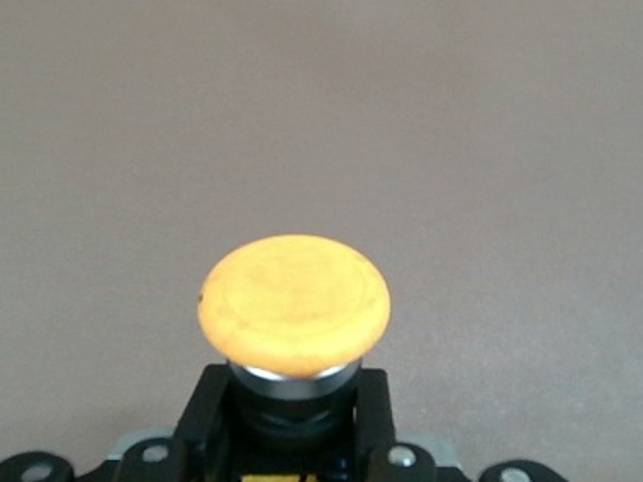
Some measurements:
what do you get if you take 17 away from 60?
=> 60 minus 17 is 43.
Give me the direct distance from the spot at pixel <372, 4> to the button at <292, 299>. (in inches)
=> 11.0
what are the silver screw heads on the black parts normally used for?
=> holding parts together
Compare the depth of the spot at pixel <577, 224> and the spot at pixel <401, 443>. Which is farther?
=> spot at pixel <577, 224>
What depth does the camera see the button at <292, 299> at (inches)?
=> 5.0
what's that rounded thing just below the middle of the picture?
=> it looks like a yellow mushroom-shaped push button.
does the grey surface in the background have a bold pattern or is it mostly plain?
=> mostly plain, slightly grainy
